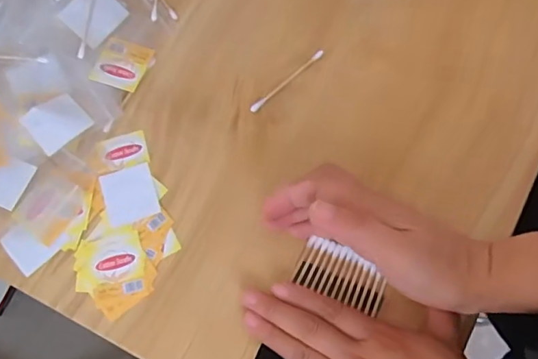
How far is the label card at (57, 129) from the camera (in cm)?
40.6
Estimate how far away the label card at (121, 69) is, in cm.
41.7
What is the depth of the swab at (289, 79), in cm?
40.2
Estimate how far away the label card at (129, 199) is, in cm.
39.9
